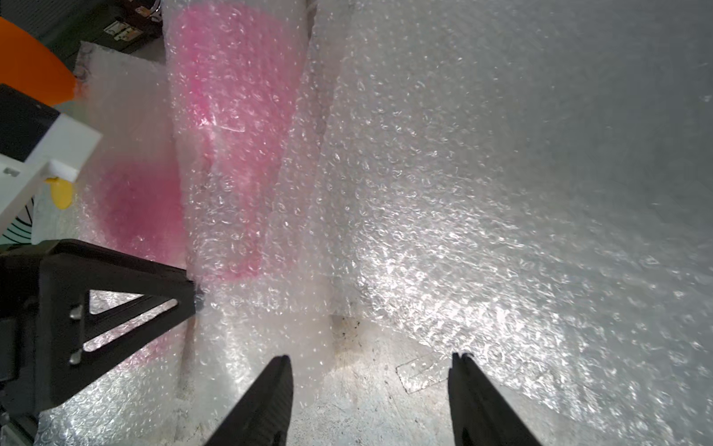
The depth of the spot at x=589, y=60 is 161 mm.
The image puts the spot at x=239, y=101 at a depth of 193 mm.
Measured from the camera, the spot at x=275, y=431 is 86 mm away.
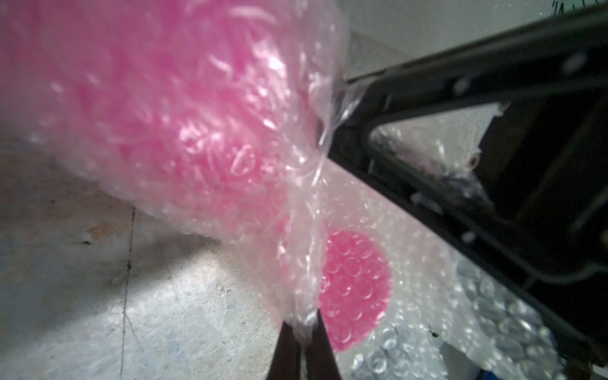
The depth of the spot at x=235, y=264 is 133 mm.
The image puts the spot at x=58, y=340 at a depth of 93 mm.
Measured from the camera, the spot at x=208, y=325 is 130 mm away.
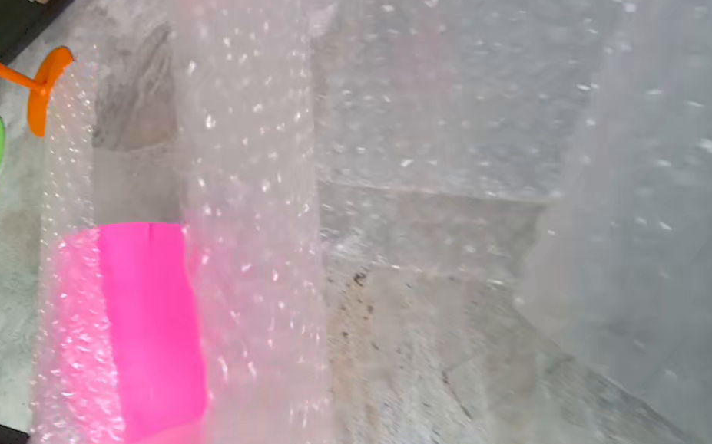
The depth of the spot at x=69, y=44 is 401 mm.
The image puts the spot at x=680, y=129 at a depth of 186 mm.
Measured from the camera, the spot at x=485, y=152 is 212 mm away.
